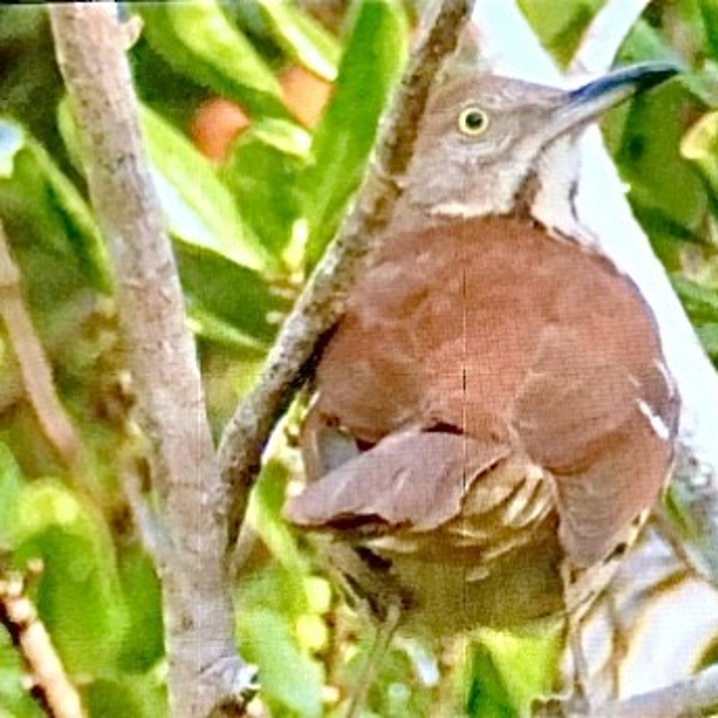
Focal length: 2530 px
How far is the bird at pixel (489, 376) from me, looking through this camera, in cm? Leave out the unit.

52.3

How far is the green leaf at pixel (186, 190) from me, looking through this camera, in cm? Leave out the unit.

53.7

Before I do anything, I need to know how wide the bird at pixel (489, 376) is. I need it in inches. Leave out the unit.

2.9

